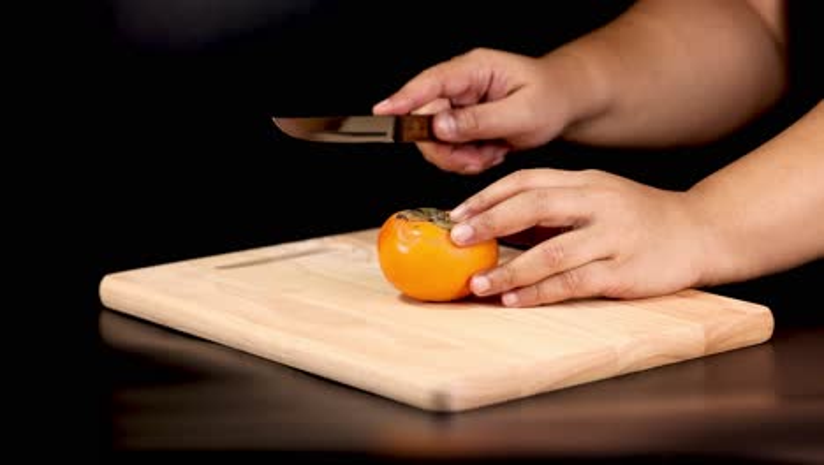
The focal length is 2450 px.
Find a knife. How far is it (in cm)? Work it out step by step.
Location: (360, 129)
Opposite edges: (275, 124), (434, 132)
Apparent size = √((434 − 275)² + (132 − 124)²) = 159 px
Physical size ≈ 11.4 cm
Distance = focal length × physical size / apparent size = 2450 × 11.4 / 159 = 175.7 cm
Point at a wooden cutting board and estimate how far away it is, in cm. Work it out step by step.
Location: (416, 335)
Opposite edges: (104, 298), (765, 340)
Apparent size = √((765 − 104)² + (340 − 298)²) = 662 px
Physical size ≈ 42.6 cm
Distance = focal length × physical size / apparent size = 2450 × 42.6 / 662 = 157.7 cm
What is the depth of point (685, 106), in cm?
206.5
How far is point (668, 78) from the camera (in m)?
2.043
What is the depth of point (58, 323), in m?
1.653
